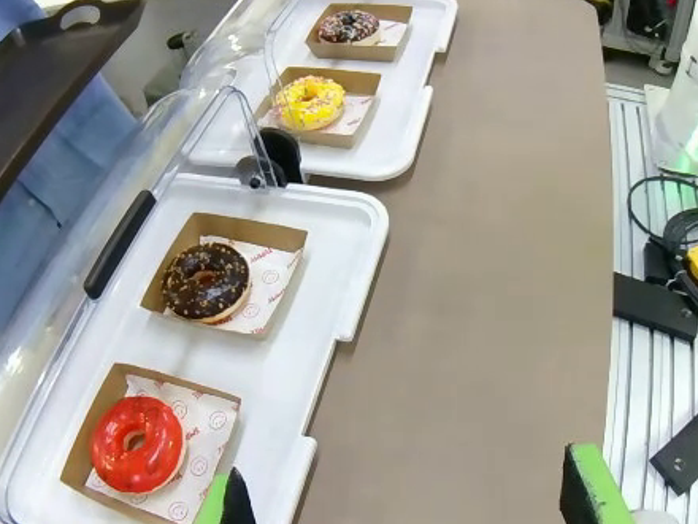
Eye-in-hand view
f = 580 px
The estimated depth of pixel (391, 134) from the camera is 70.7 cm.
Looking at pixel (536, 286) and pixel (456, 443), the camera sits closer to pixel (456, 443).
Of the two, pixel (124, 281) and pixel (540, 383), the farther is pixel (124, 281).
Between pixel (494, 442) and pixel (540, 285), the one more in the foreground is pixel (494, 442).
